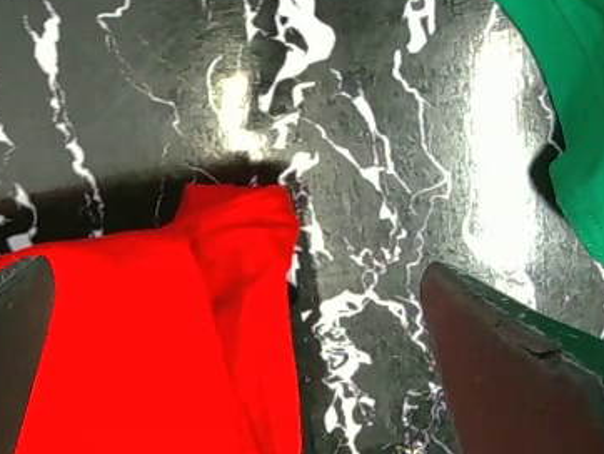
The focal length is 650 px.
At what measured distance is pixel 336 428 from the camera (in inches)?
14.39

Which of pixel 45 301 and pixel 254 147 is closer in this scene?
pixel 45 301

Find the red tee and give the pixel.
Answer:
[125, 406]

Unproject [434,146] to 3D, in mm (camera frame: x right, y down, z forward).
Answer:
(62, -39, 313)

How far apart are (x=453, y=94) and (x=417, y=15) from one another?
39 mm

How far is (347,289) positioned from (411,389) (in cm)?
6.6

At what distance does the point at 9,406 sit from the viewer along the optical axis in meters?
0.125

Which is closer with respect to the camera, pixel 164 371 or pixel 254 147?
pixel 164 371

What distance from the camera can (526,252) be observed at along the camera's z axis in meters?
0.327

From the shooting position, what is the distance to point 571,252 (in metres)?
0.326

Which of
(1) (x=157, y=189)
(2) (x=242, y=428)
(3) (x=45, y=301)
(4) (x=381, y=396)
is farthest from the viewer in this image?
(4) (x=381, y=396)

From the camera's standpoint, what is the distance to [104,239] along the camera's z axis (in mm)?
264

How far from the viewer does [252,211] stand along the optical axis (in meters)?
0.289

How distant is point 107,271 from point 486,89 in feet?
0.613

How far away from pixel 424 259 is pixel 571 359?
23.9 cm

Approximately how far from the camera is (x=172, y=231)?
0.268m

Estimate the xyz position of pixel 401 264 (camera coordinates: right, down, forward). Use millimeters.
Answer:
(49, 18, 333)

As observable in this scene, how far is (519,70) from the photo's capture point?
0.983 feet
